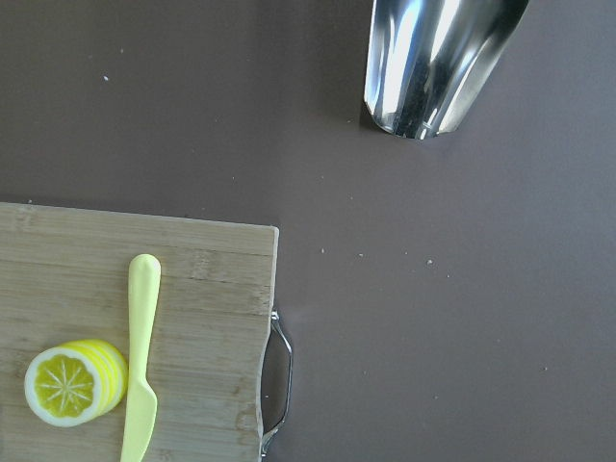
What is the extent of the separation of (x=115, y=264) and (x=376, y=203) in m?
0.197

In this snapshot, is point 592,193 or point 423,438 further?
point 423,438

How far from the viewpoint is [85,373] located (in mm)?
314

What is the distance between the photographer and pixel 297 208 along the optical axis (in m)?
0.333

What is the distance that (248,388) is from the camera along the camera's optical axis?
1.087 feet

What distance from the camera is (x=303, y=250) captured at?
335 millimetres

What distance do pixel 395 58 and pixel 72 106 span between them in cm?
23.8

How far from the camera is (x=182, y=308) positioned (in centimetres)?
32.7

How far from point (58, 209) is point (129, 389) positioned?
142 mm

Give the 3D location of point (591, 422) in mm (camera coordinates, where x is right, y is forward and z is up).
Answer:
(216, 339, -148)

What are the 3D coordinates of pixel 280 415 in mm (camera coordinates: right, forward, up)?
(-22, 345, -144)

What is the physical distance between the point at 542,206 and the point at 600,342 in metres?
0.113

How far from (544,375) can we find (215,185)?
0.944 ft

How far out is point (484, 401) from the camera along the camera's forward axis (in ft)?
1.117

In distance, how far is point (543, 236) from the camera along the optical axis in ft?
1.076

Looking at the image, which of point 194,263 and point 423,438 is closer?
point 194,263

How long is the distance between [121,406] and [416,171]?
11.07 inches

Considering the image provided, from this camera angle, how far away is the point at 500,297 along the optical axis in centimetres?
33.3

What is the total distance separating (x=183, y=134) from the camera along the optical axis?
331 millimetres

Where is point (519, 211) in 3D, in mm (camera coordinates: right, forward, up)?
(154, 327, 13)
